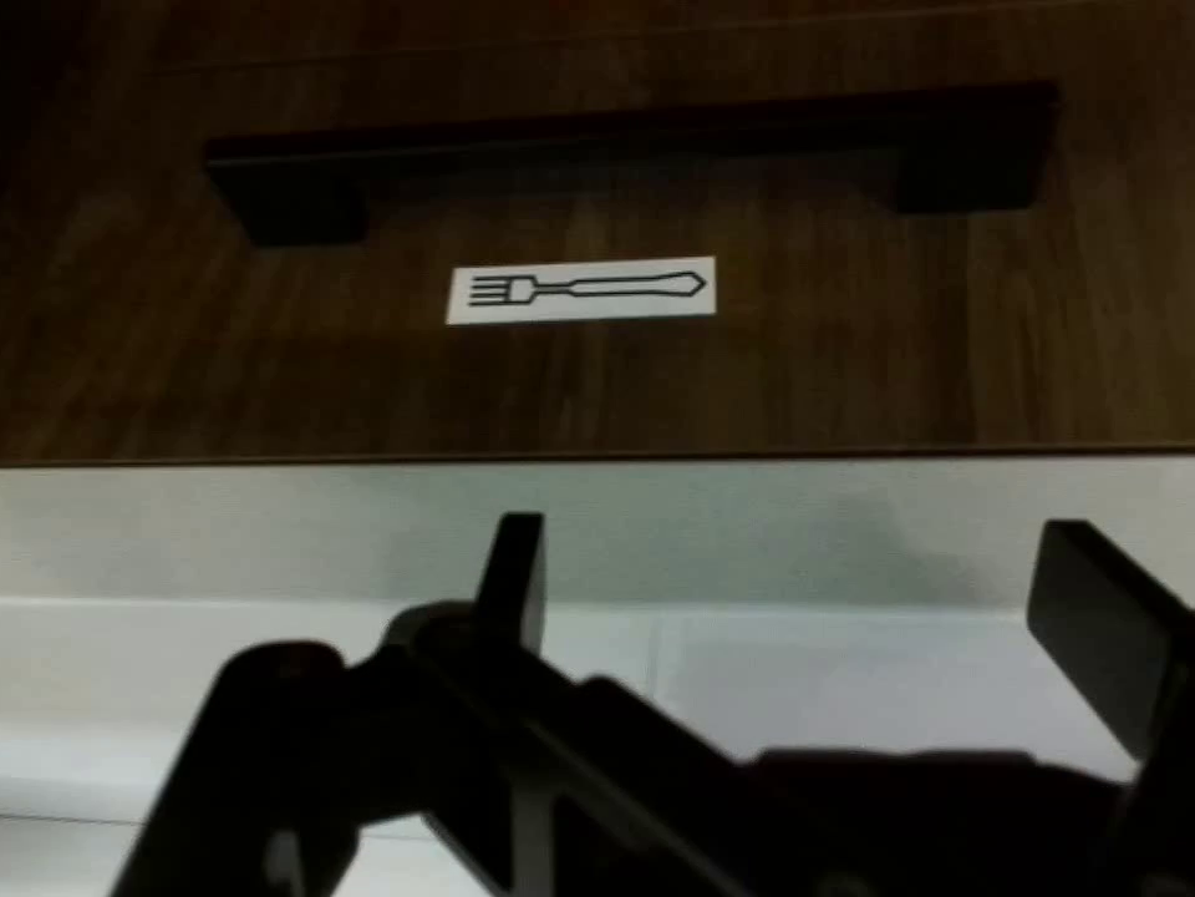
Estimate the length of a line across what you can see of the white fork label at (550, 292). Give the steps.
Actual size ≈ 7.1 cm
Endpoints: (448, 297), (716, 286)
Size in the image = √((716 - 448)² + (297 - 286)²) = 268 px
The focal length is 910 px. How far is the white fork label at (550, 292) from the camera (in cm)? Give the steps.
Distance = focal length × actual size / size in the image = 910 × 7.1 / 268 = 24.1 cm
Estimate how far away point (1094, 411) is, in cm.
20.2
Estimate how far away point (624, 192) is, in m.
0.255
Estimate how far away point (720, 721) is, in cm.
20.2
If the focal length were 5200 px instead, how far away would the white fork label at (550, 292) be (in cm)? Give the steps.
Distance = focal length × actual size / size in the image = 5200 × 7.1 / 268 = 137.8 cm
